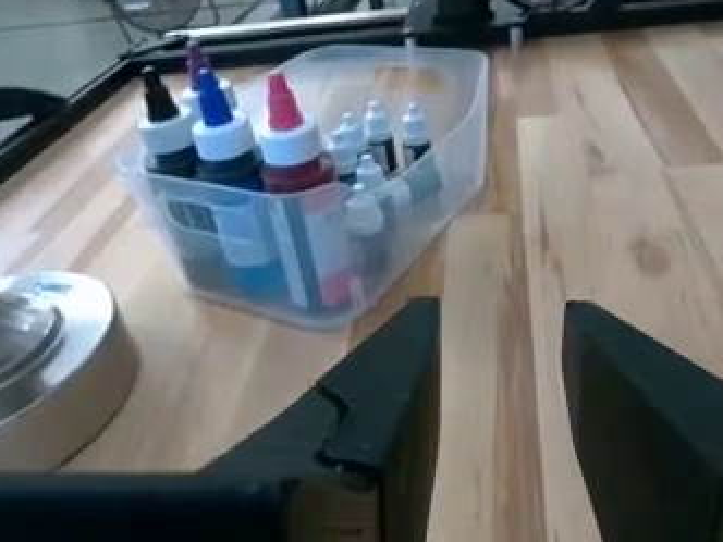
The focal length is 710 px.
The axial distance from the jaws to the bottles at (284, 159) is 22 cm.
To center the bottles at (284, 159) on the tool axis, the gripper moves 9 cm left and 3 cm down.
